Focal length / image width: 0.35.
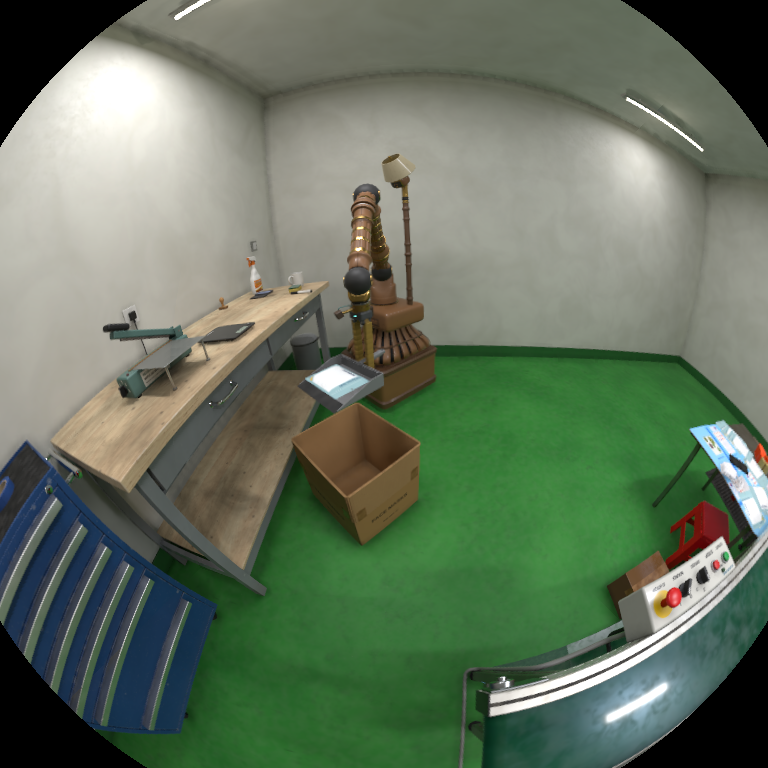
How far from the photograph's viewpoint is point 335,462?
139.7 centimetres

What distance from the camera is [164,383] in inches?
26.13

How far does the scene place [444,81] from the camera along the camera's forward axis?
1216 mm

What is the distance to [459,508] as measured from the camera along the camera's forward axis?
123.5cm

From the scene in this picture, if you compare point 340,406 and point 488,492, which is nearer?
point 340,406

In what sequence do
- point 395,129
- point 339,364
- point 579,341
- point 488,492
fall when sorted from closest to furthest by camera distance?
point 339,364 < point 488,492 < point 395,129 < point 579,341

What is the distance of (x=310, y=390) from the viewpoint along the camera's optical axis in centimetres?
94.0

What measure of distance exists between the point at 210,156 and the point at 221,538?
86.08 inches

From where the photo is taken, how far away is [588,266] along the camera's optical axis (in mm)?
1956

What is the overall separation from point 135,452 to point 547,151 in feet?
10.266

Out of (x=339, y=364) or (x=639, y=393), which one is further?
(x=639, y=393)

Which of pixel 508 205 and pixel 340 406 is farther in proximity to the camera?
pixel 508 205

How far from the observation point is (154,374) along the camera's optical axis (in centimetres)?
65.9

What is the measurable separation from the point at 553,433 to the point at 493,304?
130.4cm

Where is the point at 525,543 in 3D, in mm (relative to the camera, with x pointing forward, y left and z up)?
(1005, -665, -749)

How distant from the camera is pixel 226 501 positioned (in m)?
1.032

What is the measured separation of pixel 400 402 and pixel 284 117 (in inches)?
109.08

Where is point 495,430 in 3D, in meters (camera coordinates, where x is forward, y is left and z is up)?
(1.695, -0.744, -0.310)

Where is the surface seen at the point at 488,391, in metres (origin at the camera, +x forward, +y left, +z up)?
(2.082, -0.842, -0.060)

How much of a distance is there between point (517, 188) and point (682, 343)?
3.251 m

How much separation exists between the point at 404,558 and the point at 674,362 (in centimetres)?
435.5

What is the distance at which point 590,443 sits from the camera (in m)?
1.461

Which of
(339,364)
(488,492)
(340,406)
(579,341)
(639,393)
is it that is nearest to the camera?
(340,406)
